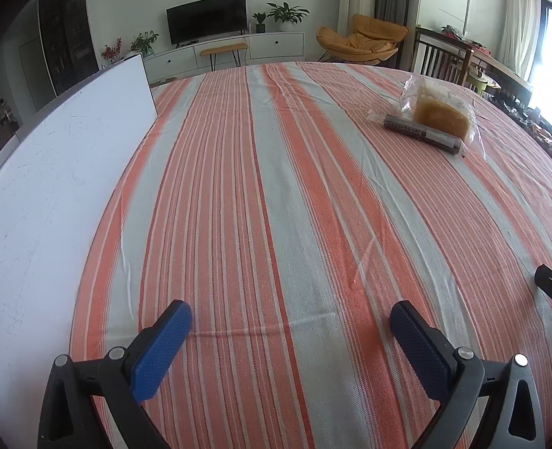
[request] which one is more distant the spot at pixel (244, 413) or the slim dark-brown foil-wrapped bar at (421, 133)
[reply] the slim dark-brown foil-wrapped bar at (421, 133)
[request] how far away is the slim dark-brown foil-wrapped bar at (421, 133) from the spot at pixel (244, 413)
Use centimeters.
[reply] 27.7 centimeters
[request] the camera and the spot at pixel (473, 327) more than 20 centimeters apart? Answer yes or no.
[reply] no
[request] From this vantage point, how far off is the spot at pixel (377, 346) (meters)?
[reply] 0.095 meters
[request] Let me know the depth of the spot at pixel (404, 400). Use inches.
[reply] 3.0 inches
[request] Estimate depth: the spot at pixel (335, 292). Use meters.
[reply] 0.115 meters
